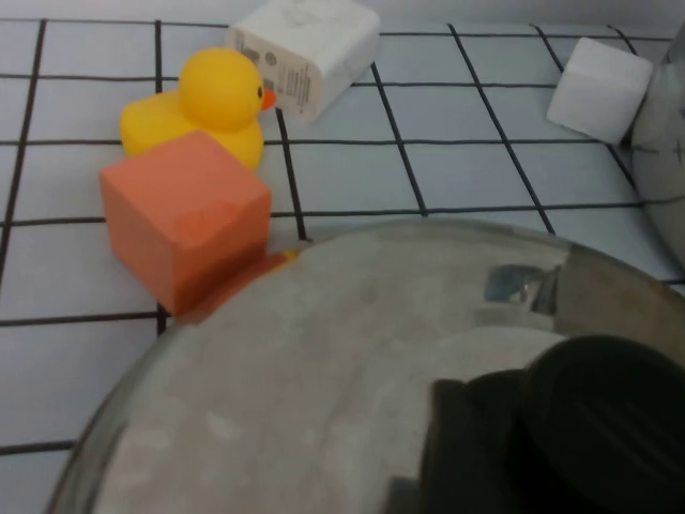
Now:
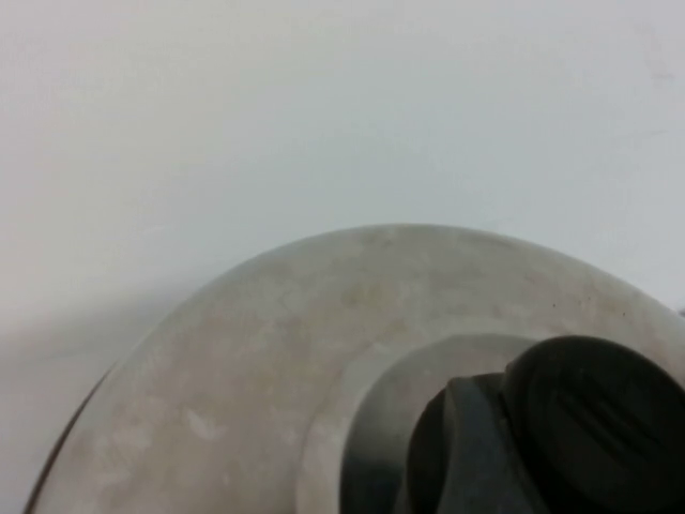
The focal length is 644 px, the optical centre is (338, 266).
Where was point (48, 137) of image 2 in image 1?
out of view
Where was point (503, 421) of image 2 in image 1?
on the gripper
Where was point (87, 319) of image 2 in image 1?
out of view
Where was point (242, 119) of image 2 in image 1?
out of view
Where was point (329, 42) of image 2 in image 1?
out of view
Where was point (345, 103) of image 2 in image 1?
out of view
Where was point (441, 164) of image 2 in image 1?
out of view
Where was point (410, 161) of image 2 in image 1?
out of view
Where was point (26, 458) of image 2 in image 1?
out of view
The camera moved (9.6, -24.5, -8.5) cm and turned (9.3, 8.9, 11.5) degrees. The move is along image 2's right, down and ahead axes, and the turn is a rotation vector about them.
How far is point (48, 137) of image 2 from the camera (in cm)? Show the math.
Match in image 1: out of view, so can't triangulate
Depth: about 28.9 cm
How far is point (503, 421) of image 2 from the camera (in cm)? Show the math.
Match in image 1: it moves with the camera, so can't triangulate
Depth: about 9.4 cm
